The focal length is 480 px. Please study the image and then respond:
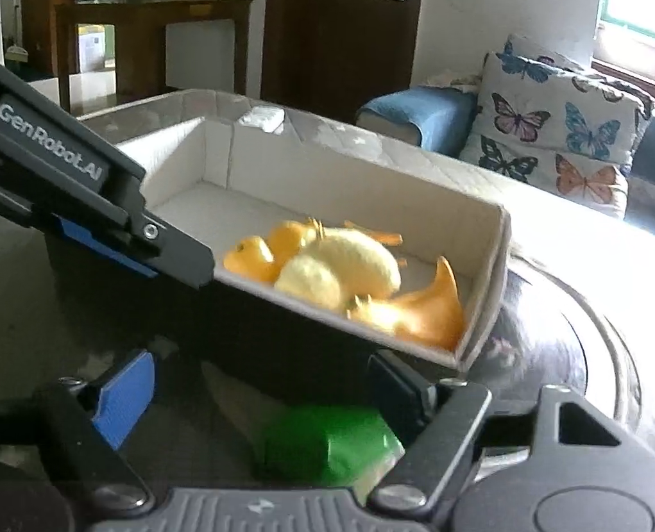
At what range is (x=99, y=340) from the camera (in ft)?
0.947

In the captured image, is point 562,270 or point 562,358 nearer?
point 562,358

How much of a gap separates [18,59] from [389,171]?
4.536 meters

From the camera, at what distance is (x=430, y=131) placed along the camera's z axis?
1.394m

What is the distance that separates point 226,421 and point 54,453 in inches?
7.74

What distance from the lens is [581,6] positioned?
60.50 inches

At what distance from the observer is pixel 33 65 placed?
349.9cm

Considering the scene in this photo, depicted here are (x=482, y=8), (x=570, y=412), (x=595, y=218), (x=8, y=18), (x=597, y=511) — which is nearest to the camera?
(x=597, y=511)

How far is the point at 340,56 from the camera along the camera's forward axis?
2.371m

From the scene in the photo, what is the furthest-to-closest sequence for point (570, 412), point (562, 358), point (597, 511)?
point (562, 358)
point (570, 412)
point (597, 511)

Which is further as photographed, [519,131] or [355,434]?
[519,131]

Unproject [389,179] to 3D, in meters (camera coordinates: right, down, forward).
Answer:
(0.051, -0.068, 0.377)

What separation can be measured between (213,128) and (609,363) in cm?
40.4

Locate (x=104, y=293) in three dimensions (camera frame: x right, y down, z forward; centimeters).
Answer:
(-14.5, 2.0, 28.9)

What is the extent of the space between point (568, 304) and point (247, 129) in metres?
0.330

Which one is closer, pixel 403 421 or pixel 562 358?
pixel 403 421

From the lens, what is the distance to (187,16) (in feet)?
6.817

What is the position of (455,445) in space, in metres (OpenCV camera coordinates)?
(0.022, 0.030, 0.074)

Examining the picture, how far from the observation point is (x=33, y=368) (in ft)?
0.836

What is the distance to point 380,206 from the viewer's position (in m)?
0.391

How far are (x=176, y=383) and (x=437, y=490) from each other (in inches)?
9.33

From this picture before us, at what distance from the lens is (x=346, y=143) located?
2.116ft

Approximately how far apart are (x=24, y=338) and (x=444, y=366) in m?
0.264
